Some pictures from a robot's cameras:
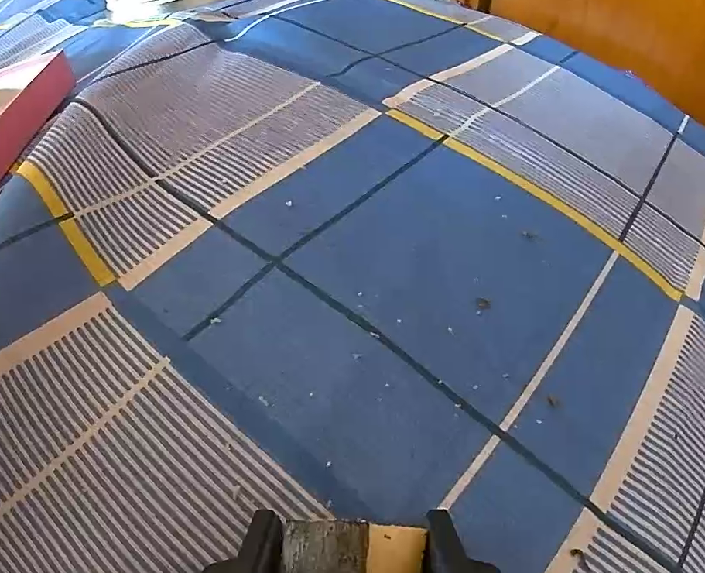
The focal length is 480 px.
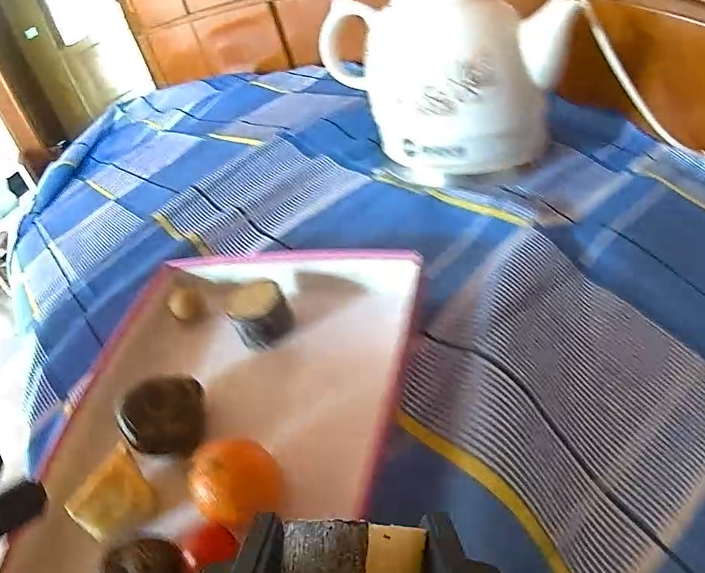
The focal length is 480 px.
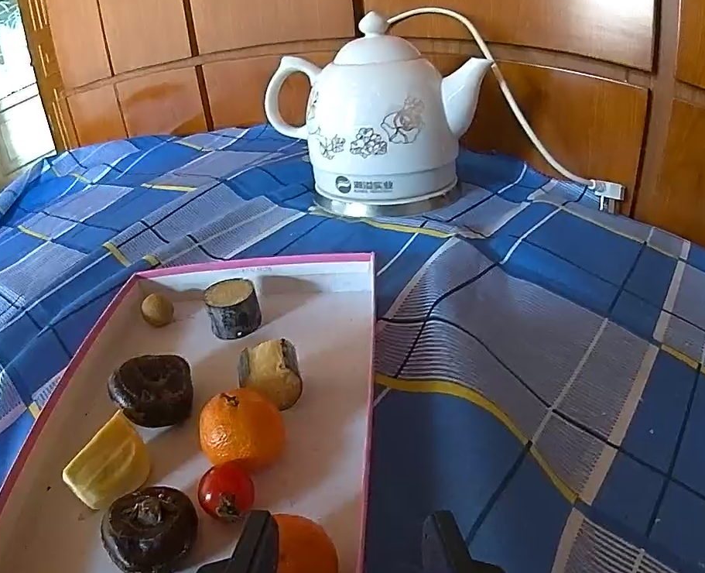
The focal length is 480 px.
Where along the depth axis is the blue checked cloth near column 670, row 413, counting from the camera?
23.3 centimeters
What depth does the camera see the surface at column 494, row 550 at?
14.9 centimeters
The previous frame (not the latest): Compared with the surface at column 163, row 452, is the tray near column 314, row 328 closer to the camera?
no
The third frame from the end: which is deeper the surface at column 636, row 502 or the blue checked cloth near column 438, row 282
the blue checked cloth near column 438, row 282
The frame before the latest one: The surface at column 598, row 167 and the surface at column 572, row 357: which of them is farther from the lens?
the surface at column 598, row 167
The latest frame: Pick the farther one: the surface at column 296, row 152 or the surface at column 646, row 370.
the surface at column 296, row 152
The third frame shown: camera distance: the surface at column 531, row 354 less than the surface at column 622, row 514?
no
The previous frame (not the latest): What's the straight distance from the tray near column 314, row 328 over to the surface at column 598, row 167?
28.7 centimeters
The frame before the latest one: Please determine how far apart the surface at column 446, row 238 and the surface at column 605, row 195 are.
14.0 centimeters
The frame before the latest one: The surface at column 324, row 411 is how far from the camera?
23.5 centimeters
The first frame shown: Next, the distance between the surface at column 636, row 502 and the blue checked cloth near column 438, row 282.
10.1 centimeters
